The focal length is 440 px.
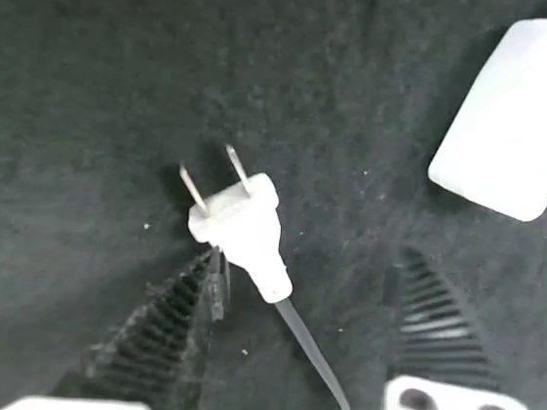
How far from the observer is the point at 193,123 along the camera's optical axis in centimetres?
10.7

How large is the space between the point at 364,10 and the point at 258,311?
8.9cm

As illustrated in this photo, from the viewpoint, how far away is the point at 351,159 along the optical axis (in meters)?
0.125

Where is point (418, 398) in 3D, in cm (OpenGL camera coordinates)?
(2.5, -3.3, -7.7)

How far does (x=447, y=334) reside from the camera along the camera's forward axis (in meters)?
0.091

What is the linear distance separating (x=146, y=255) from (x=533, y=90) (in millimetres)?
107

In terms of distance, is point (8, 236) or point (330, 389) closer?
point (8, 236)

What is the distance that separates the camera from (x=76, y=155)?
102mm

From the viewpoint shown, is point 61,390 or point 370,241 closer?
point 61,390

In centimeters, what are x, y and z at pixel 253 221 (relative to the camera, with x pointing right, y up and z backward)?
(-0.5, -0.4, -11.0)

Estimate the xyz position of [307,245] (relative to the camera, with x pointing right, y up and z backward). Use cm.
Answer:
(1.0, -1.2, -13.2)

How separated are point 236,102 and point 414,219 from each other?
0.070m

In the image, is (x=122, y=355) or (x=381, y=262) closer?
(x=122, y=355)

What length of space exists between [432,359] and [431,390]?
0.011m

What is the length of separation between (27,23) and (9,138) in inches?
0.97

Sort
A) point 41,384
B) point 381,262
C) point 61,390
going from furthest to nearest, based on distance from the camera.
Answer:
point 381,262 > point 41,384 > point 61,390

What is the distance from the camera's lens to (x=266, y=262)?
0.117m

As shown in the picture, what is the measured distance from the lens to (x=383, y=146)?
126 millimetres

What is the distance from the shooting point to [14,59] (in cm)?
9.0

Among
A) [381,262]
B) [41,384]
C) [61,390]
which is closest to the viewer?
[61,390]

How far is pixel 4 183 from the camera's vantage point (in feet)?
0.327

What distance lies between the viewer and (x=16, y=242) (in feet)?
0.346

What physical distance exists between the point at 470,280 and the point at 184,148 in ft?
0.373
